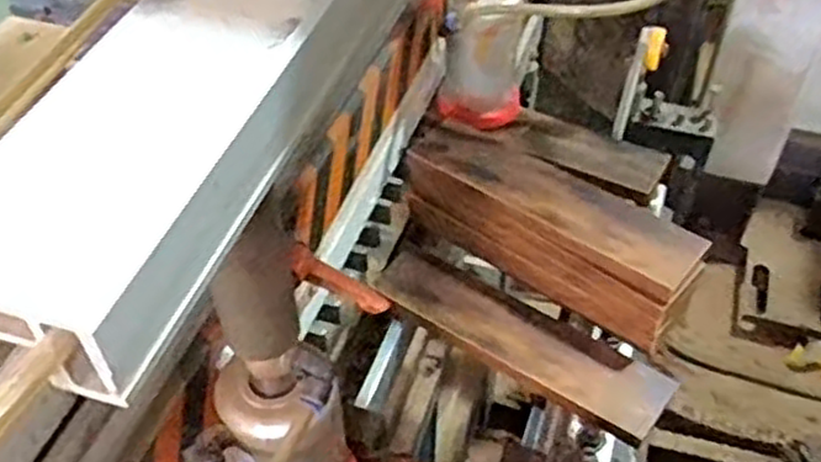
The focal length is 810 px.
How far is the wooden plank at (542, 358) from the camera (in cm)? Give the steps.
Endpoints: (381, 271), (661, 416)
Physical size ≈ 24.9 cm
Size in pixels = √((661 − 381)² + (416 − 271)²) = 315 px
Distance from the camera = focal length × physical size ÷ size in pixels = 810 × 24.9 ÷ 315 = 64.0 cm
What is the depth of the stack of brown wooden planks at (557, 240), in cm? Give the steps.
Endpoints: (407, 152), (681, 300)
Physical size ≈ 26.0 cm
Size in pixels = √((681 − 407)² + (300 − 152)²) = 311 px
Distance from the camera = focal length × physical size ÷ size in pixels = 810 × 26.0 ÷ 311 = 67.7 cm
